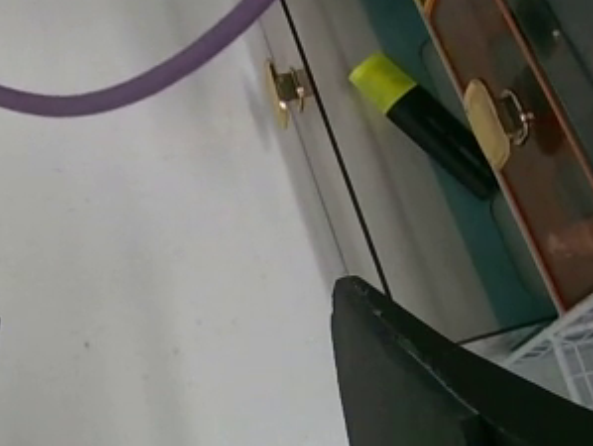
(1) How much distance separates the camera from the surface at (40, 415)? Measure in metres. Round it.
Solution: Looks like 0.40 m.
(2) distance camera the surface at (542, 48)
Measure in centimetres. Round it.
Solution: The camera is 31 cm from the surface at (542, 48).
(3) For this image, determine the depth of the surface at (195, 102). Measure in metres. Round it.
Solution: It's 0.48 m away.
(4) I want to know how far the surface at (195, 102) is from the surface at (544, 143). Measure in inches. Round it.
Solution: Estimated: 9 in.
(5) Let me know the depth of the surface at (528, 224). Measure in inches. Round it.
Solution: Somewhere near 14 in.
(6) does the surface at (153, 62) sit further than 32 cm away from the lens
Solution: Yes.
